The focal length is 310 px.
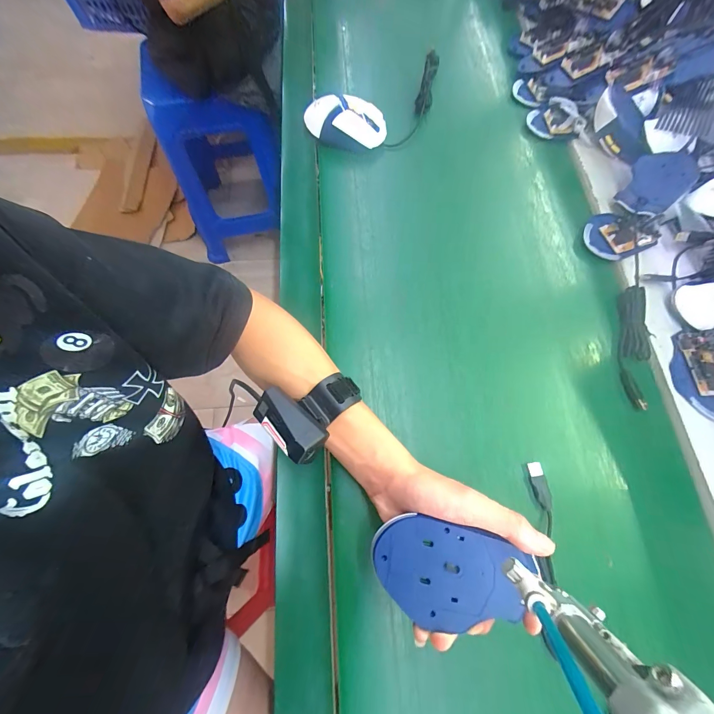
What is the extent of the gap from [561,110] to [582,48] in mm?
127

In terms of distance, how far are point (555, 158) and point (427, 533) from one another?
0.60 meters

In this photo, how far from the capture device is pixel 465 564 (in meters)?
0.23

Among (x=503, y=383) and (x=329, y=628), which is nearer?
(x=329, y=628)

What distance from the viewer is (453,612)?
0.740 feet

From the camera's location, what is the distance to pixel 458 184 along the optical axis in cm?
47.6

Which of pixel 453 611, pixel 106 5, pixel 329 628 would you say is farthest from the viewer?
pixel 106 5

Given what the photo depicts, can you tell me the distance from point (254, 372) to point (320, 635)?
0.25 metres

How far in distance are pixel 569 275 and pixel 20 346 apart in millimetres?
568

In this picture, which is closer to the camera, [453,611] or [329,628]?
[453,611]

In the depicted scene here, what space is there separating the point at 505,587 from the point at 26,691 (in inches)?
12.18

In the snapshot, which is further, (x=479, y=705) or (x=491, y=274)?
(x=491, y=274)

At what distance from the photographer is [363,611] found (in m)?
0.30

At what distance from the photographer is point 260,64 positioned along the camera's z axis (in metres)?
0.87

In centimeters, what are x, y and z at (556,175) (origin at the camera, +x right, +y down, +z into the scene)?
(32.0, -29.1, 49.9)

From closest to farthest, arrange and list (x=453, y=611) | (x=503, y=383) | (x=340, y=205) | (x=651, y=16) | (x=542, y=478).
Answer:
(x=453, y=611)
(x=542, y=478)
(x=503, y=383)
(x=340, y=205)
(x=651, y=16)

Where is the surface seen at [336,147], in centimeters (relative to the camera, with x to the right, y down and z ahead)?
(-3.3, -33.5, 49.7)

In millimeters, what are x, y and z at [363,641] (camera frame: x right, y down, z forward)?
(6, 275, 300)

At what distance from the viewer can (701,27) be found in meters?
0.52

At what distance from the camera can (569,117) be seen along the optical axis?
1.707 ft

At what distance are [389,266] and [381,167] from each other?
0.18 m

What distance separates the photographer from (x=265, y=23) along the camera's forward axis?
0.84m

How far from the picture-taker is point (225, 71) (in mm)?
809
